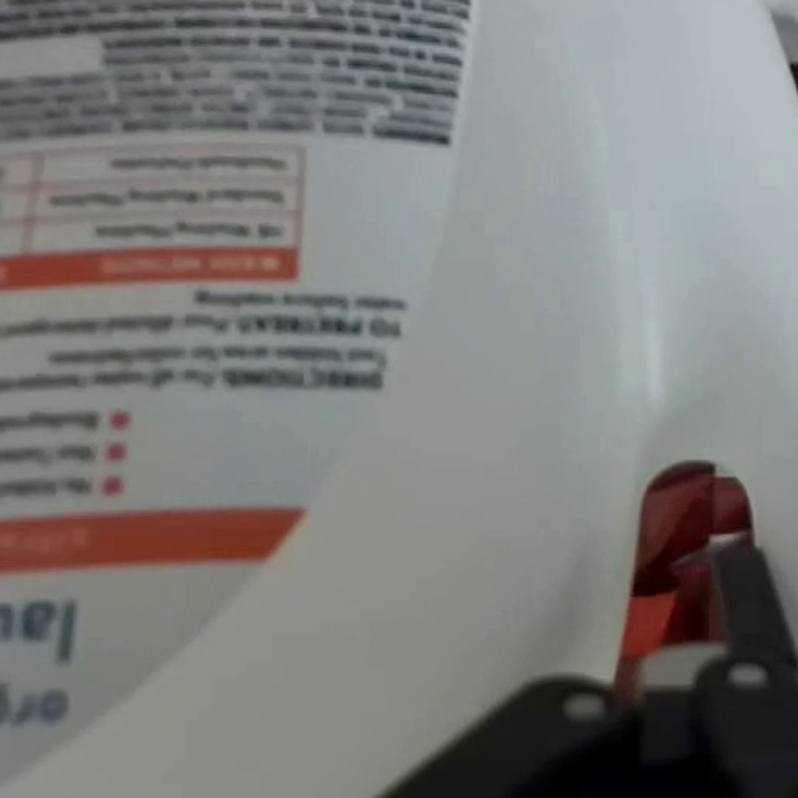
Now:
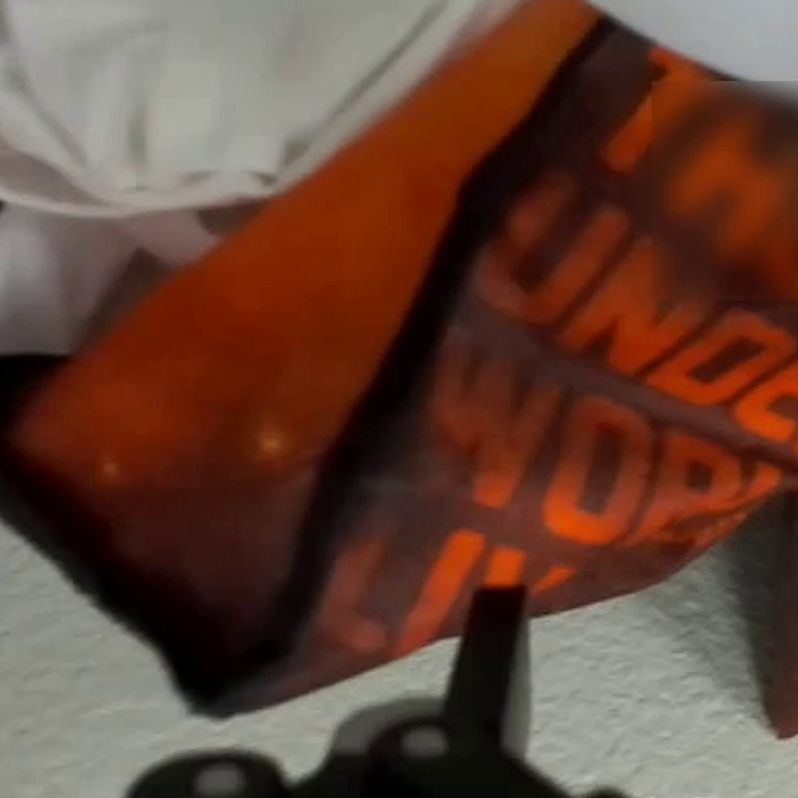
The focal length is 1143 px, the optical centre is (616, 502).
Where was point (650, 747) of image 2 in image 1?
out of view
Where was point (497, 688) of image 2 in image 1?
on the gripper
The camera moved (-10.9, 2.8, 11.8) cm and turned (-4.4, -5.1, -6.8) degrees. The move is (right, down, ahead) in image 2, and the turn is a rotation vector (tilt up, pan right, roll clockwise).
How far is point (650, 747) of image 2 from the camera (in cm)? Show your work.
In image 1: out of view, so can't triangulate
Depth ≈ 46.2 cm
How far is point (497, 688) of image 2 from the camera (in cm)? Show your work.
In image 1: it moves with the camera, so can't triangulate
Depth ≈ 12.8 cm
